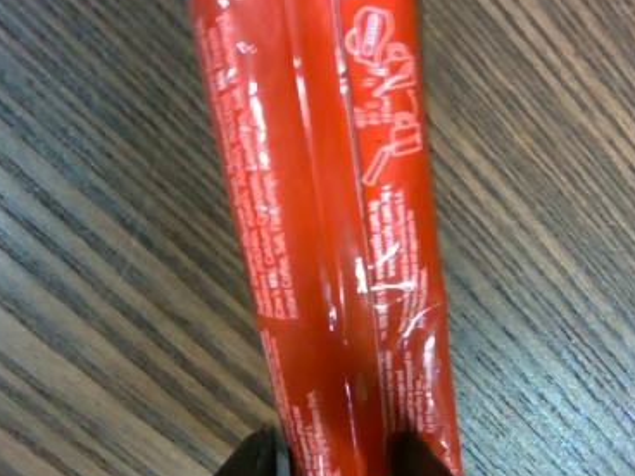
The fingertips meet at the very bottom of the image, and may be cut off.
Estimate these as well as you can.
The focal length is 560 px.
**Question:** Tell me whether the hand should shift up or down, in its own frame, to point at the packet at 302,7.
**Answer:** Up

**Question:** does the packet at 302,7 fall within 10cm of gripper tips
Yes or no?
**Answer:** Yes

